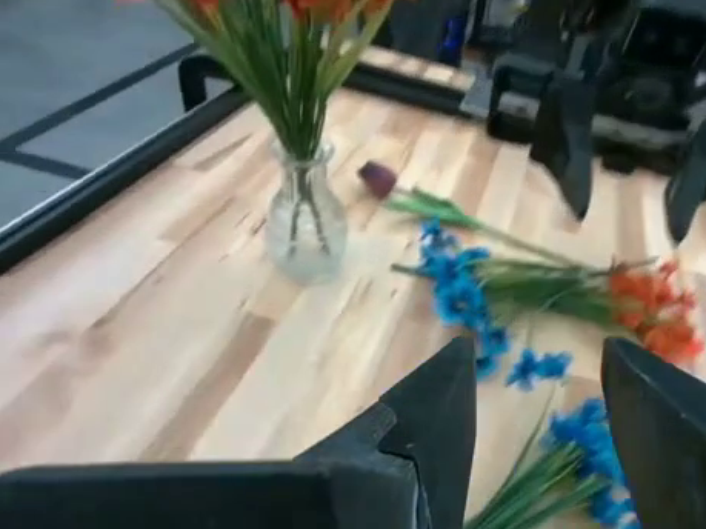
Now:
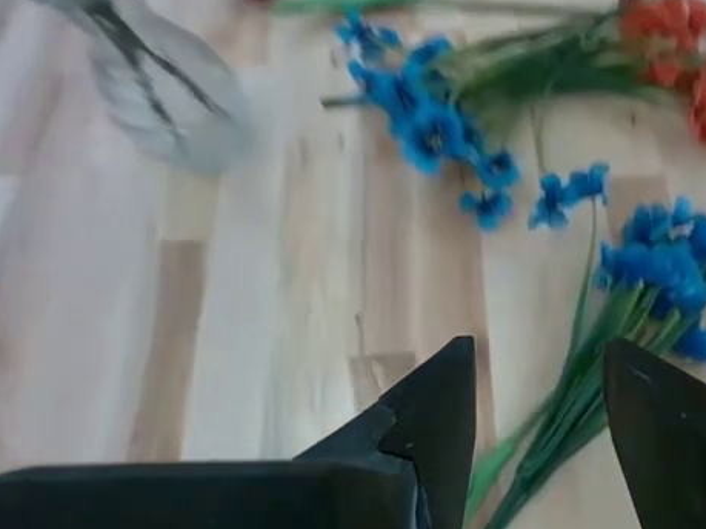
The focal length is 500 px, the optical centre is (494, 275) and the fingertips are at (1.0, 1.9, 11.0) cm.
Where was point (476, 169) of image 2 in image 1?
[480, 335]
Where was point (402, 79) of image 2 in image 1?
[452, 263]
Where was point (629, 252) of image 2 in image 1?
[571, 423]
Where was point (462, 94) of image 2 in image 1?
[486, 286]
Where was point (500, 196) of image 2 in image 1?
[491, 359]
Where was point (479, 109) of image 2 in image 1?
[494, 301]
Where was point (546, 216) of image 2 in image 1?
[519, 377]
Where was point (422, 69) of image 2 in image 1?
[467, 262]
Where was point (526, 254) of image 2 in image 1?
[497, 404]
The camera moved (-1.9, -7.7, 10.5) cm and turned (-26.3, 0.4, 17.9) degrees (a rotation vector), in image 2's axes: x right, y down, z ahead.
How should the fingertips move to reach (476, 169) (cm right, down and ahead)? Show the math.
In image 1: (480, 335)
Lens distortion: small
Without the rotation = (480, 335) rotated by (26.3, -0.4, -17.9) degrees = (458, 105)
Disparity in y = 105 - 169 = -64 px
Pixels from centre = 105 - 275 = -170 px
Depth = (focal length * move down - pixels from centre * move ahead) / disparity = (500 * (-7.7) - (-170) * 10.5) / (-64) = (-3850 - (-1785)) / (-64) = -2065 / (-64) = 32.3 cm
Right of the camera = (x - centre x) * depth / focal length = (476 - 494) * 32.3 / 500 = -1.2 cm
Down from the camera = (y - centre y) * depth / focal length = (169 - 275) * 32.3 / 500 = -6.8 cm
Offset = (right, down, depth) - fingertips = (-1.2, -6.8, 32.3) - (1.0, 1.9, 11.0) = (-2.2, -8.7, 21.3) cm
If I closed now, would that point be between the fingertips? no
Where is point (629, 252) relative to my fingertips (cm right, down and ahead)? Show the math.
In image 1: (571, 423)
Lens distortion: small
Without the rotation = (571, 423) rotated by (26.3, -0.4, -17.9) degrees = (571, 162)
Disparity in y = 162 - 252 = -90 px
Pixels from centre = 162 - 275 = -113 px
Depth = (focal length * move down - pixels from centre * move ahead) / disparity = (500 * (-7.7) - (-113) * 10.5) / (-90) = (-3850 - (-1186.5)) / (-90) = -2663.5 / (-90) = 29.6 cm
Right of the camera = (x - centre x) * depth / focal length = (629 - 494) * 29.6 / 500 = 8.0 cm
Down from the camera = (y - centre y) * depth / focal length = (252 - 275) * 29.6 / 500 = -1.4 cm
Offset = (right, down, depth) - fingertips = (8.0, -1.4, 29.6) - (1.0, 1.9, 11.0) = (7.0, -3.3, 18.6) cm
If I closed now, would that point be between the fingertips? no
